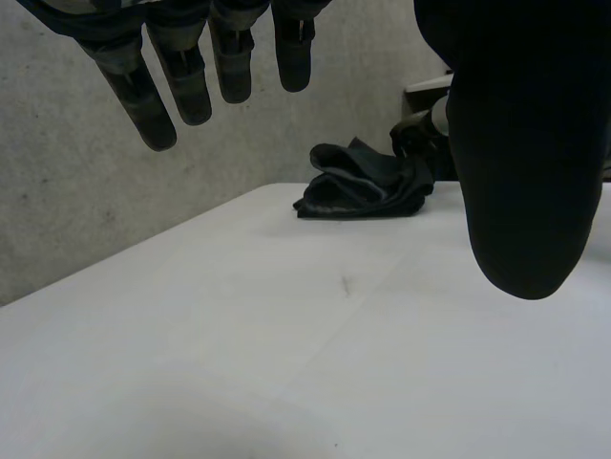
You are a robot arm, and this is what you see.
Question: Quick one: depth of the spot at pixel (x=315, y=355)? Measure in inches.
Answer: around 13.6 inches

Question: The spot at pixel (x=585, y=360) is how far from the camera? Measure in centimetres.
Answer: around 28.2 centimetres

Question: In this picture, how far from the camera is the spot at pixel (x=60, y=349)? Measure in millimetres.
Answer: around 436 millimetres

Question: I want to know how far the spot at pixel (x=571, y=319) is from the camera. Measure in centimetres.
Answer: around 32.5 centimetres

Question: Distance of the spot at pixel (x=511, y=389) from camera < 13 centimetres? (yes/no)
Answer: no

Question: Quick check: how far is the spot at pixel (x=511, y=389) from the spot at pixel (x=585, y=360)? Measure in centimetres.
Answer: around 6.7 centimetres

